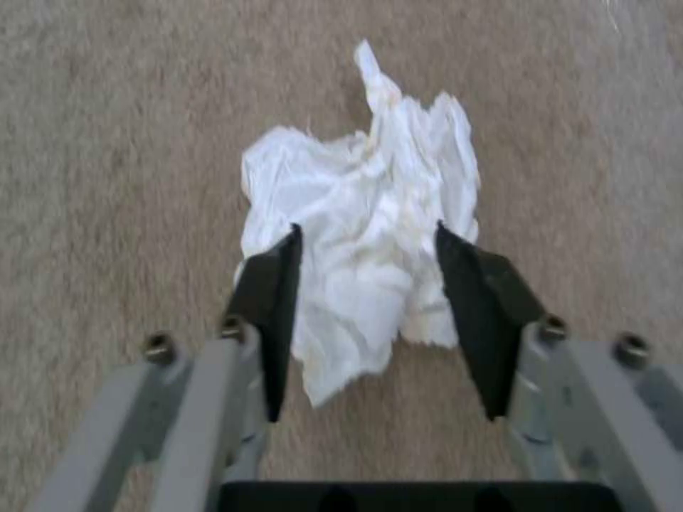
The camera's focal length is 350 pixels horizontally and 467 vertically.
point [649, 303] camera distance:
172 mm
depth reading for the floor seen at [106, 141]:
166 mm
point [192, 40] to the crumpled white tissue seen at [363, 235] dist:
121 mm
